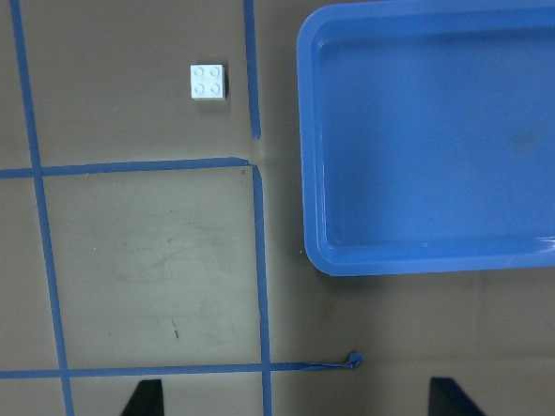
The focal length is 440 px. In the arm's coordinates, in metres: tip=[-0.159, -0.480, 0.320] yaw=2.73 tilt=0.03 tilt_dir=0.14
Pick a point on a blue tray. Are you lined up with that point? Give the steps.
Blue tray: at (432, 99)
Spot straight below the gripper: (284, 241)
Offset right in the image ≈ 0.156 m
Offset up in the image ≈ 0.148 m
Image right, in the arm's axes = (cos(yaw), sin(yaw)) = (cos(2.73), sin(2.73)) = (-0.916, 0.400)
Image up, in the arm's axes = (-sin(yaw), cos(yaw)) = (-0.400, -0.916)
Move = offset right · image right + offset up · image up = 0.156 · (-0.916, 0.400) + 0.148 · (-0.400, -0.916) = (-0.202, -0.073) m
Target = tip + move = (-0.159, -0.480) + (-0.202, -0.073) = (-0.361, -0.553) m
Distance to move = √((-0.202)² + (-0.073)²) = 0.215 m
Lined up (within 0.02 m)? 0.215 ≥ 0.02, so no
